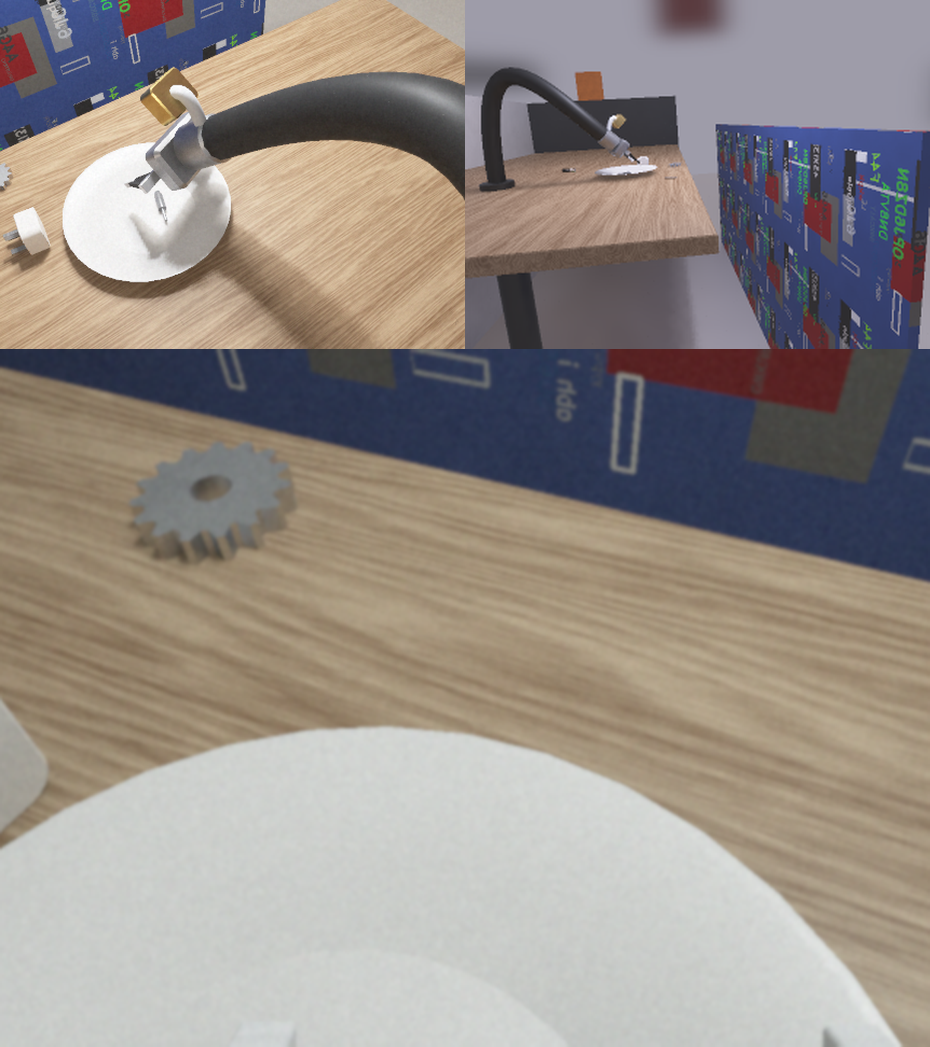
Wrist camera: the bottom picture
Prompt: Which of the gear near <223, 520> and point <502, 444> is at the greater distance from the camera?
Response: Point <502, 444>.

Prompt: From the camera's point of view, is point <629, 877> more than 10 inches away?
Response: No.

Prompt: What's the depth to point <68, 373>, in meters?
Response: 0.818 meters.

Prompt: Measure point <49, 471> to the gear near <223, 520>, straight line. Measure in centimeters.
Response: 8.4 centimeters.

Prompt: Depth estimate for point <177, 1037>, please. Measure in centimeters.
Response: 16.3 centimeters.

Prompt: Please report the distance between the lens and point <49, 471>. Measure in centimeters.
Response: 29.5 centimeters.

